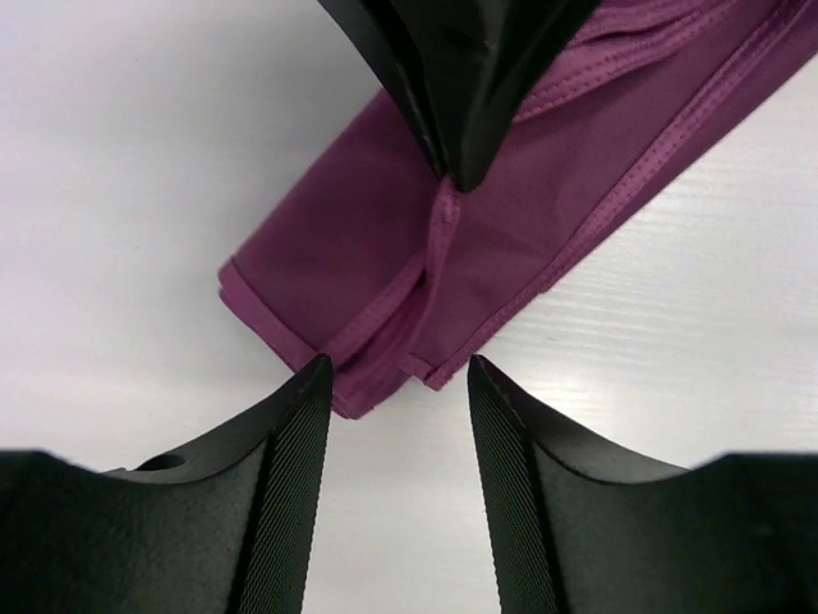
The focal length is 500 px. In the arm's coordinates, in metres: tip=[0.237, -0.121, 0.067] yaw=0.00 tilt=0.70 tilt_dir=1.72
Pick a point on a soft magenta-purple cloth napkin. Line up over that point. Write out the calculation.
Soft magenta-purple cloth napkin: at (387, 271)
Where the gripper would land: (411, 342)
Gap right in the image ≈ -0.009 m
Gap up in the image ≈ 0.026 m
Image right, in the arm's axes = (cos(yaw), sin(yaw)) = (cos(0.00), sin(0.00)) = (1.000, 0.000)
Image up, in the arm's axes = (-sin(yaw), cos(yaw)) = (0.000, 1.000)
Move = gap right * image right + gap up * image up = -0.009 * (1.000, 0.000) + 0.026 * (0.000, 1.000) = (-0.009, 0.026) m
Target = tip + move = (0.237, -0.121) + (-0.009, 0.026) = (0.228, -0.095) m
Distance to move = sqrt((-0.009)^2 + 0.026^2) = 0.028 m
Lined up to begin with (within 0.02 m)? 0.028 >= 0.02, so no
